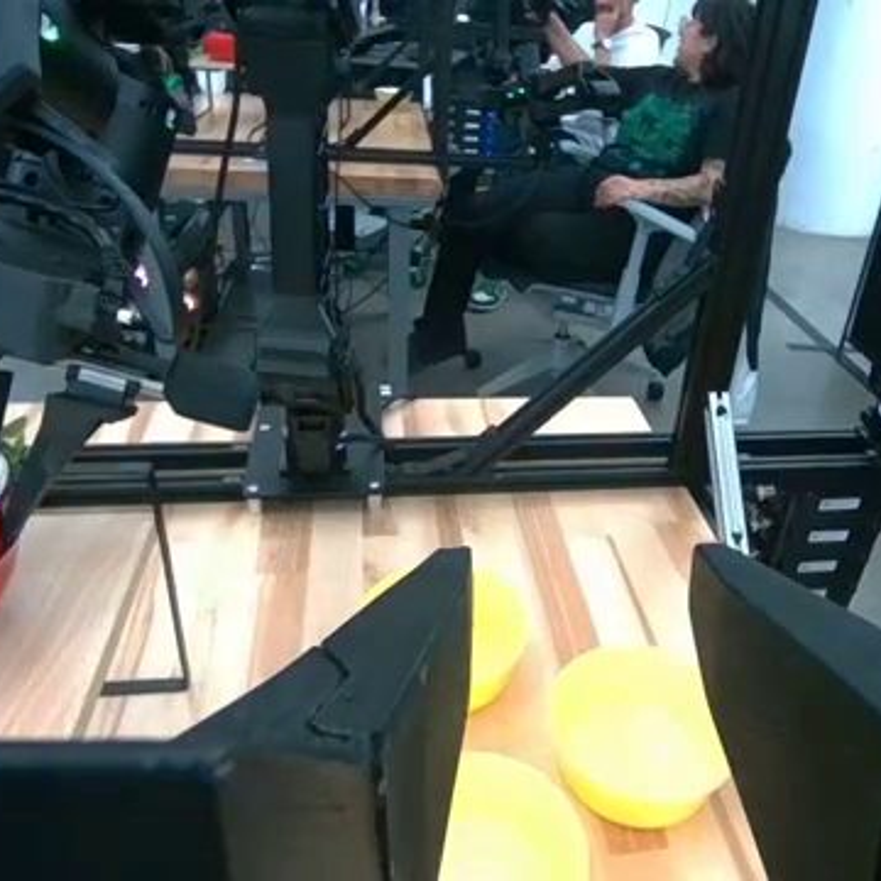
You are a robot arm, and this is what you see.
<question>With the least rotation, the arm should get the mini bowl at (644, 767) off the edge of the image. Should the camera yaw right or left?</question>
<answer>Left.</answer>
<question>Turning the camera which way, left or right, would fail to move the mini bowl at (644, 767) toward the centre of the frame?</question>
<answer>Left.</answer>
